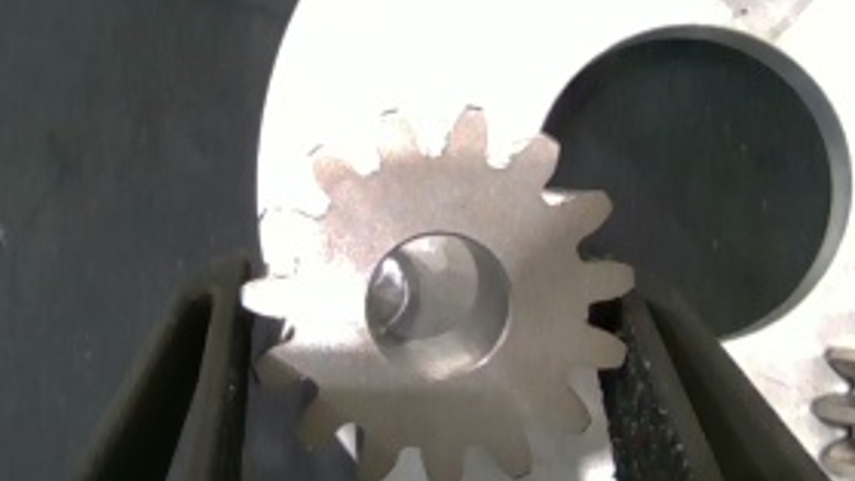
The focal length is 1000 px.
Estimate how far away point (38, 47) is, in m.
0.166
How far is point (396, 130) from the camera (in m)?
0.105
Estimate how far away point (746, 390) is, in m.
0.098
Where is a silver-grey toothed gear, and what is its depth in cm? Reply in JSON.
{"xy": [455, 366], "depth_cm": 10.8}
